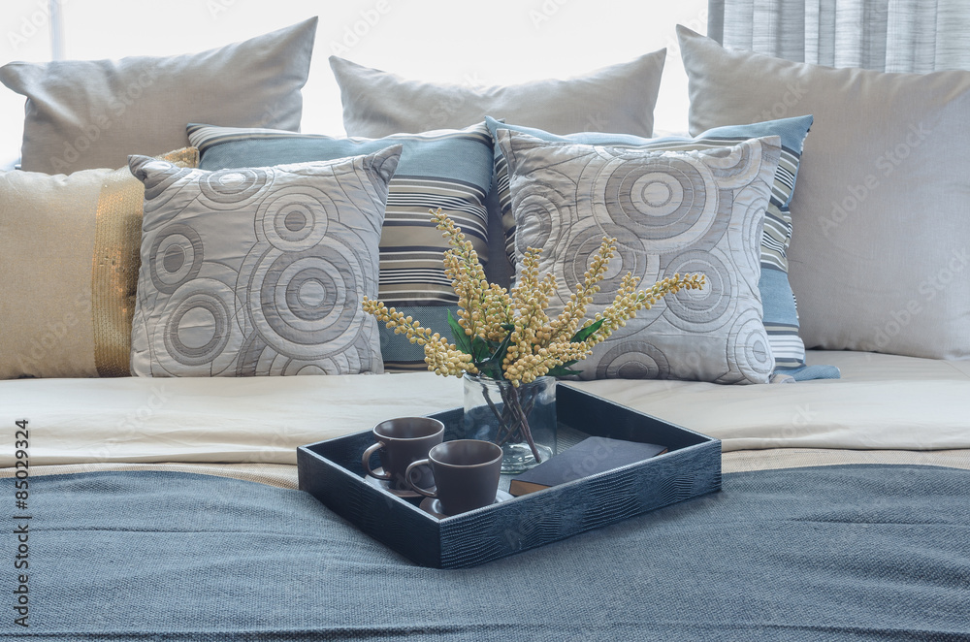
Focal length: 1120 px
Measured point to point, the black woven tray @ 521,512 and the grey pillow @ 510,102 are 45.8in apart.
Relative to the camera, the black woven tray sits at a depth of 40.5in.
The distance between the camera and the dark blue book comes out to 44.7in.
